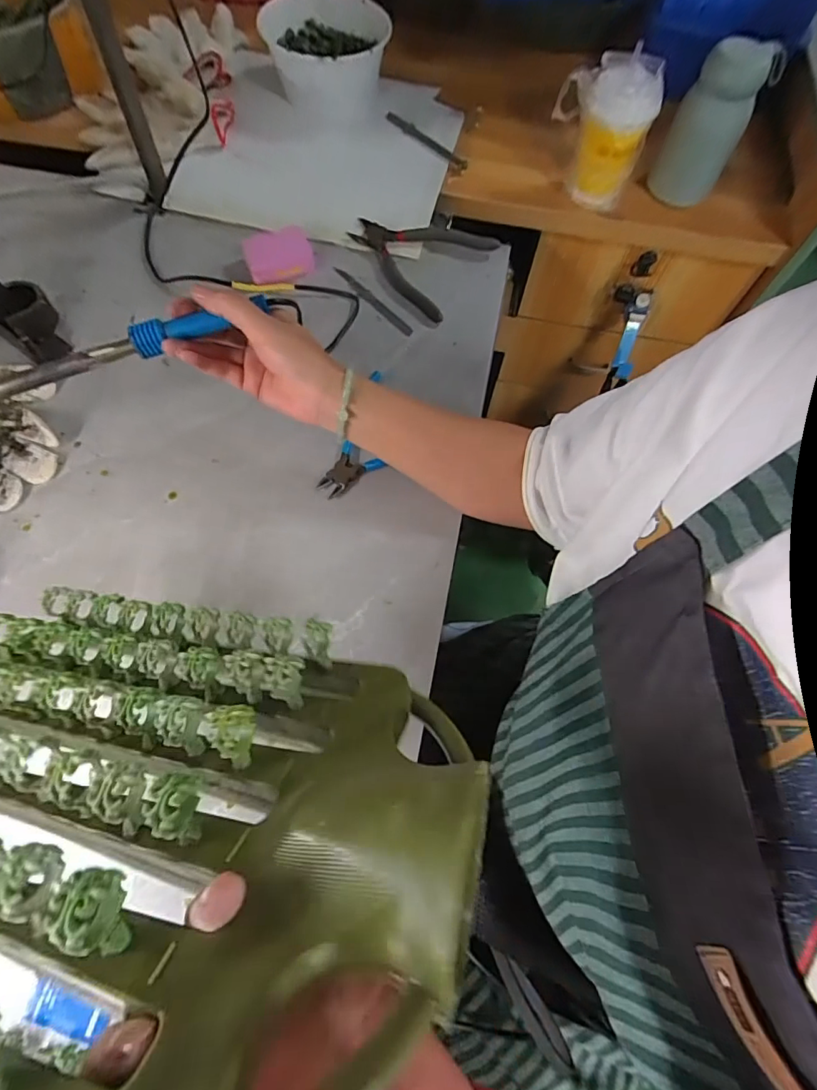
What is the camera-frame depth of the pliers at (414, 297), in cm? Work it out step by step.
Opposite edges: (349, 233), (501, 245)
Actual size across the view ≈ 18.3 cm
Apparent size = √((501 - 349)² + (245 - 233)²) = 152 px
Focal length ≈ 490 px
Distance from the camera = focal length · actual size / apparent size = 490 · 18.3 / 152 = 59.0 cm
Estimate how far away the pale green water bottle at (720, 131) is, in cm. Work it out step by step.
Opposite edges: (759, 40), (662, 203)
Actual size across the view ≈ 21.9 cm
Apparent size = √((759 - 662)² + (203 - 40)²) = 190 px
Distance from the camera = focal length · actual size / apparent size = 490 · 21.9 / 190 = 56.5 cm
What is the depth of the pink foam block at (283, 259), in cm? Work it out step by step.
Opposite edges: (243, 255), (314, 255)
Actual size across the view ≈ 8.4 cm
Apparent size = 314 - 243 = 71 px
Distance from the camera = focal length · actual size / apparent size = 490 · 8.4 / 71 = 58.0 cm
